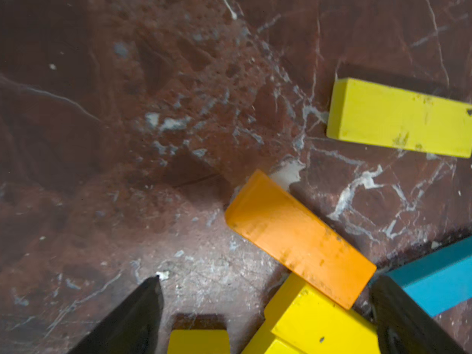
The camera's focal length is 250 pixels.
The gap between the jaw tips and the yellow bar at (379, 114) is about 9.4 centimetres.
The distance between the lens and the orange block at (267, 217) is 12.4 centimetres.
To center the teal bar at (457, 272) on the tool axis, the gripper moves 11.9 centimetres to the right and 5.1 centimetres down.
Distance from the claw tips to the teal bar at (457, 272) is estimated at 13.8 centimetres.
